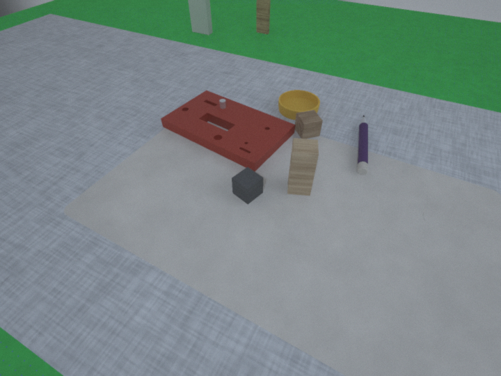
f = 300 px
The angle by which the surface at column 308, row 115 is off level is 0°.
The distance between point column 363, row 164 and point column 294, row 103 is 19.8 centimeters.
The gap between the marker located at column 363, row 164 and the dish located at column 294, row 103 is 7.6 centimeters.
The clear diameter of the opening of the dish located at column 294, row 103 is 6.9 centimeters.
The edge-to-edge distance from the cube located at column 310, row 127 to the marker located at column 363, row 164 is 6.1 centimeters.
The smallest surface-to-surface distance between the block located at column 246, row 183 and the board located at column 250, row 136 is 2.3 centimeters.
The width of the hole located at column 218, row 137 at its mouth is 1.3 centimeters.
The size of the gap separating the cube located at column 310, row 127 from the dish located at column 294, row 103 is 1.7 centimeters.
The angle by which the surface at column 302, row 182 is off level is 90°.
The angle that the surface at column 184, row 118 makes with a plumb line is 90°.
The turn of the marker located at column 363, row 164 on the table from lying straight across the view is 75°.
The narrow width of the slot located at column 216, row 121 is 2.2 centimeters.
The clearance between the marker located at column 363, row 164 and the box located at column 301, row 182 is 7.2 centimeters.
